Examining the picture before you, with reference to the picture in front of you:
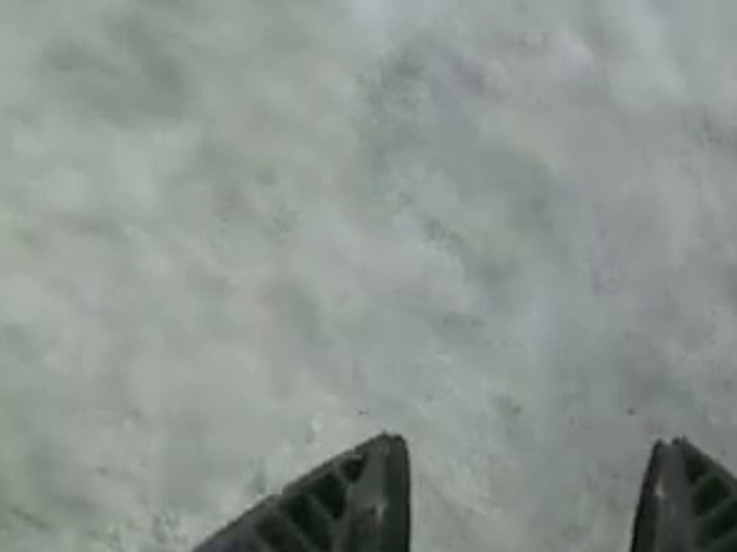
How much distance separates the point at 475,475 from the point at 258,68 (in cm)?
8.4

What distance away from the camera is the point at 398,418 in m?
0.21

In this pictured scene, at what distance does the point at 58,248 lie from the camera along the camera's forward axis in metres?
0.20

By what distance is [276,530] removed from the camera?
116mm

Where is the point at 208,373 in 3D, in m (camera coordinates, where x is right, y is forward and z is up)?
(-0.028, 0.204, -0.017)

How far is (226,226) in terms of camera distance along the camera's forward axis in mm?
206

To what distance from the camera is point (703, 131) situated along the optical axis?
215mm

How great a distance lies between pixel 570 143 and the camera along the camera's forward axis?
8.37 inches

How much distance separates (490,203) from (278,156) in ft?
0.13

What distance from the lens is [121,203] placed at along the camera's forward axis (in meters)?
0.20

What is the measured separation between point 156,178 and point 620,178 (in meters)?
0.09

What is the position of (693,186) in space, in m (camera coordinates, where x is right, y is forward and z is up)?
(0.063, 0.214, 0.018)

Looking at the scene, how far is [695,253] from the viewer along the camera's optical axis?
0.698 feet

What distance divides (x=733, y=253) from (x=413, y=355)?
0.07m

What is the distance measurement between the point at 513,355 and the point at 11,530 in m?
0.09

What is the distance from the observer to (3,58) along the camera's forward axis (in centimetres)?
20.6

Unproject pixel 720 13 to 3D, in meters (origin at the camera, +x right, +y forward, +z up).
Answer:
(0.069, 0.217, 0.052)

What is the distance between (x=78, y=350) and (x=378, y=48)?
0.08m
